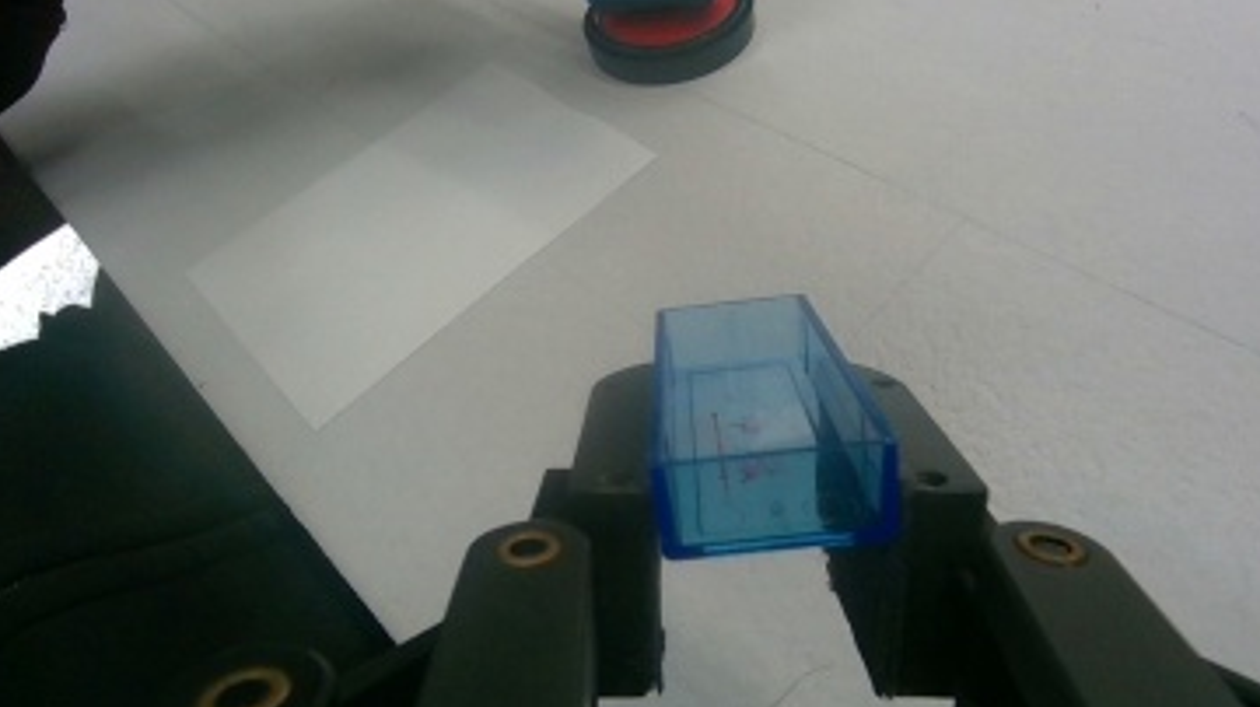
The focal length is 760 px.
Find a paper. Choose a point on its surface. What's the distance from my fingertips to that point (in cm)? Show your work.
Where the fingertips would meet: at (734, 428), depth ≈ 11.2 cm
Paper: at (351, 271), depth ≈ 26.6 cm
Forward = object depth − fingertip depth = 26.6 − 11.2 = 15.4 cm
Right of the fingertips ≈ -12.2 cm
Down from the fingertips ≈ -4.6 cm
Distance = √(forward² + right² + down²) = √(15.4² + (-12.2)² + (-4.6)²) = 20.2 cm
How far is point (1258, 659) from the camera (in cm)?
15.7
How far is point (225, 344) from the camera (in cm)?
25.6
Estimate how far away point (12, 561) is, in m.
0.205
